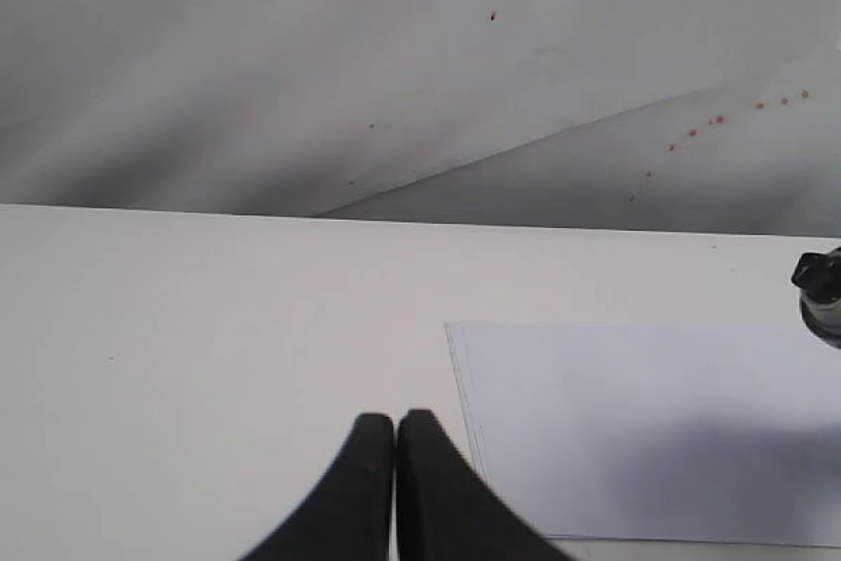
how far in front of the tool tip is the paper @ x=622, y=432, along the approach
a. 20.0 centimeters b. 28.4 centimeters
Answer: b
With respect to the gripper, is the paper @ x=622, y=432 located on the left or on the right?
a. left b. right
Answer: b
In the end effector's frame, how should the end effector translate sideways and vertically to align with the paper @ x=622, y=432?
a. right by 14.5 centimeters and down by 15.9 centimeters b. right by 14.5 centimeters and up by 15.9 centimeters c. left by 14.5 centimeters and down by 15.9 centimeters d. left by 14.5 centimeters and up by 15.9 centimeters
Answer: a
